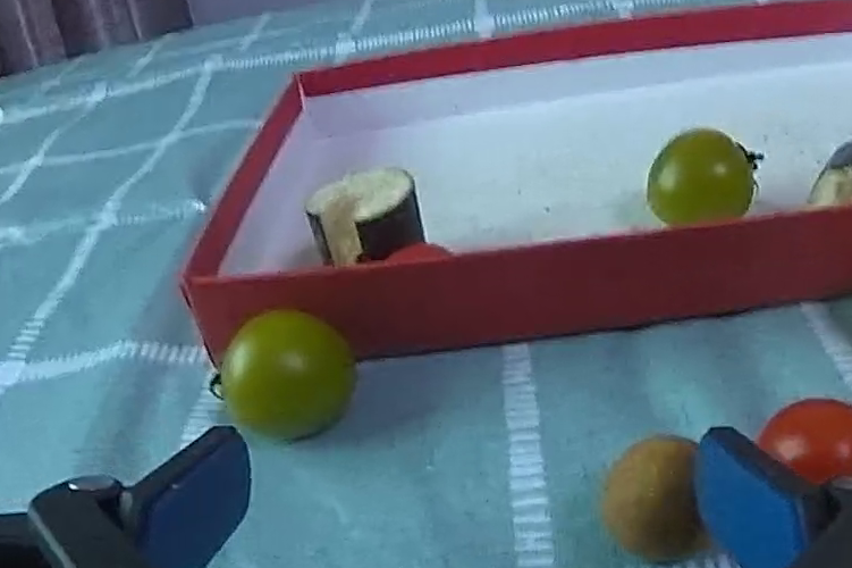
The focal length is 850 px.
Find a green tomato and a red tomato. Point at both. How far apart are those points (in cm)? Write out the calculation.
Green tomato: at (700, 177), depth ≈ 26.0 cm
Red tomato: at (819, 439), depth ≈ 16.5 cm
Offset across the image ≈ 6.1 cm
Depth offset = 26.0 − 16.5 = 9.5 cm
Straight-line distance = √(offset across the image² + depth offset²) = √(6.1² + 9.5²) = 11.3 cm
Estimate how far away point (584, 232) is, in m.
0.29
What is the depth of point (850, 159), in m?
0.23
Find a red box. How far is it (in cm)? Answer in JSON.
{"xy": [613, 293], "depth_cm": 23.2}
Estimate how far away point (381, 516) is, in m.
0.19
